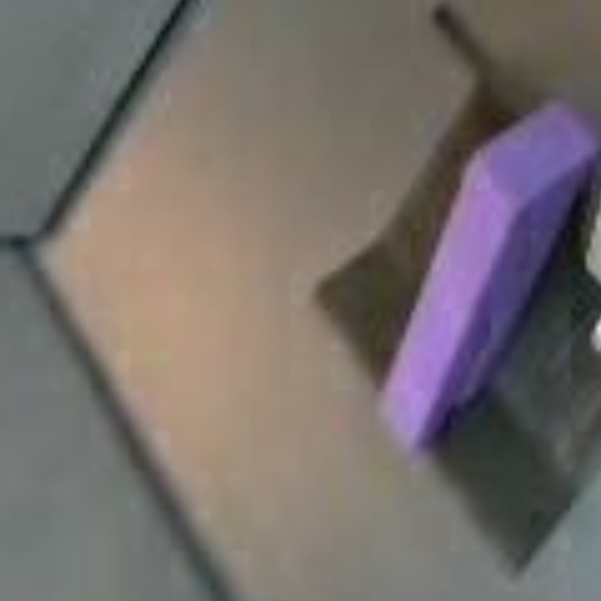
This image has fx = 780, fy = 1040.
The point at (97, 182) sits 445 mm from the camera.
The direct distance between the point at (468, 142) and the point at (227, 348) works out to 143 mm.
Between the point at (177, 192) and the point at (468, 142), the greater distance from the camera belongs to the point at (177, 192).
